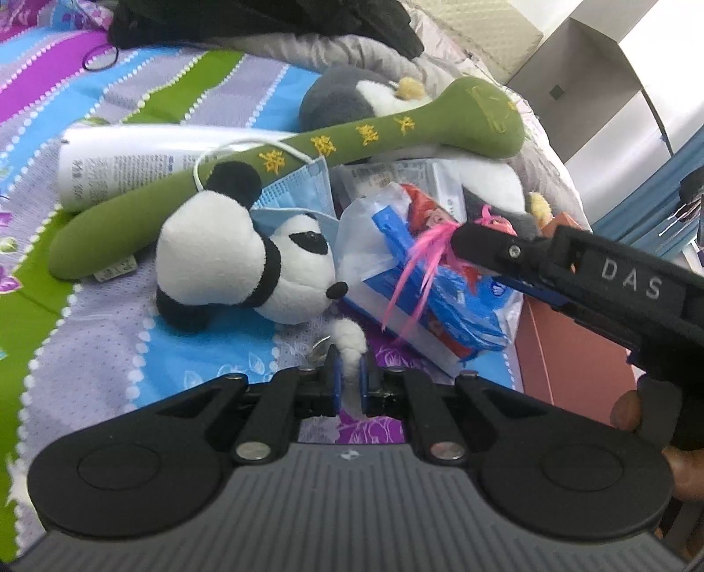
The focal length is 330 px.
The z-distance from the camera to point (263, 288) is 16.6 cm.
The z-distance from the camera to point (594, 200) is 179.9 cm.
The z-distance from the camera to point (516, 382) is 29.3 cm.
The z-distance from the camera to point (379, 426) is 19.5 cm.
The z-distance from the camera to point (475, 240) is 14.8 cm.
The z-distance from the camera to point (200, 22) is 29.7 cm.
